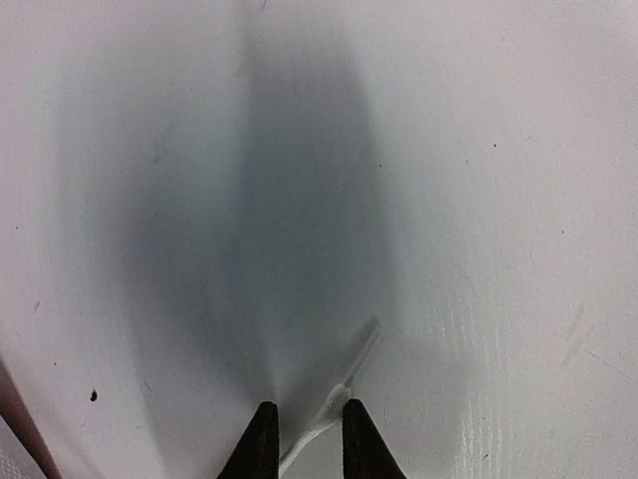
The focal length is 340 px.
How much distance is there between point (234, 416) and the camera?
0.096 meters

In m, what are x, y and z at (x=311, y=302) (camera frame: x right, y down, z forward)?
(0.000, 0.017, 0.095)

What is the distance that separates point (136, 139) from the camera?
10.2cm

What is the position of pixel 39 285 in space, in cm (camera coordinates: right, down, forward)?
(-10.6, 1.8, 10.4)

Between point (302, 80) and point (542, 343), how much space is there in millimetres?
112

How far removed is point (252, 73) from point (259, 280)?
0.212 ft

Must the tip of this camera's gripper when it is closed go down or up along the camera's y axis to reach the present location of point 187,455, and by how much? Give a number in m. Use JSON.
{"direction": "down", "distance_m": 0.022}

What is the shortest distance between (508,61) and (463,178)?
4.8cm

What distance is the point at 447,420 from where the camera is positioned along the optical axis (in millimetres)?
90

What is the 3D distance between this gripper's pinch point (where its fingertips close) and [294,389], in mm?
10

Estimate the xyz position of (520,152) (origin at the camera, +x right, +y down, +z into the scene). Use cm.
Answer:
(6.6, -2.8, 9.2)

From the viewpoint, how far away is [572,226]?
8.9cm

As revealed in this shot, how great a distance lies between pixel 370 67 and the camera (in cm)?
9.6

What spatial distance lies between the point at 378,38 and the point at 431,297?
82 mm

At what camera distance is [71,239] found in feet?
0.337

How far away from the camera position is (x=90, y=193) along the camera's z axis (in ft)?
0.337

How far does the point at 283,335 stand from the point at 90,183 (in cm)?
8.5

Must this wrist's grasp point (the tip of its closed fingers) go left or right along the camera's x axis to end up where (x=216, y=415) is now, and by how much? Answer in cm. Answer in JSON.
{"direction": "left", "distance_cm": 3.2}

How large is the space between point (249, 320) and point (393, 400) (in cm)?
4.9

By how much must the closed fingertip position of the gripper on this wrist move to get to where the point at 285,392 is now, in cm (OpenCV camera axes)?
(-1.0, -0.6, 0.1)

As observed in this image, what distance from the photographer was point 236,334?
0.097 metres

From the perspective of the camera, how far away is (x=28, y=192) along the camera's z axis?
106mm
